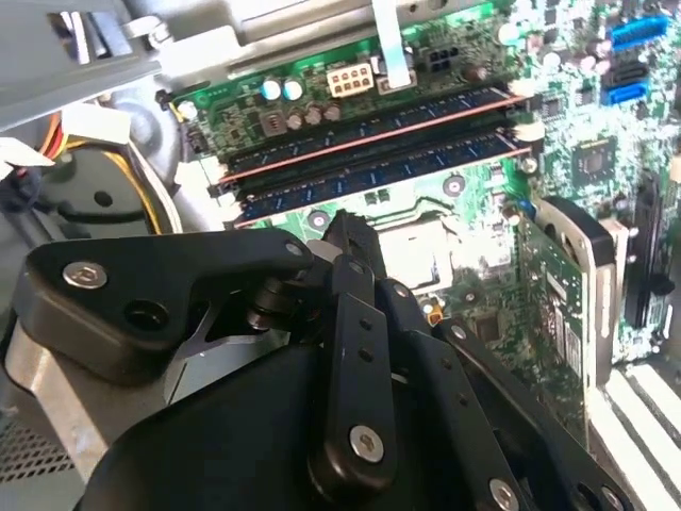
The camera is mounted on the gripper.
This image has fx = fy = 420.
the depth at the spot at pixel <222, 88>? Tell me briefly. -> Maybe 7.8 inches.
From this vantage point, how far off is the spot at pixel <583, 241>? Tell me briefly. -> Roughly 6.7 inches.
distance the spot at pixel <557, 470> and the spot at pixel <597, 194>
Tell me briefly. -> 7.5 inches or so.
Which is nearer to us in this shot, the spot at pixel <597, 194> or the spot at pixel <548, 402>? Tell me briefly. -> The spot at pixel <597, 194> is nearer.
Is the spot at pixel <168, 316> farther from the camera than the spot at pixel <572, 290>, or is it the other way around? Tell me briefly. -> the spot at pixel <572, 290>
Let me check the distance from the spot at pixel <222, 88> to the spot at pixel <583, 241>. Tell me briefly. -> That's roughly 6.8 inches.
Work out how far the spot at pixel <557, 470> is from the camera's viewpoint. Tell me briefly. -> About 3.1 inches from the camera.
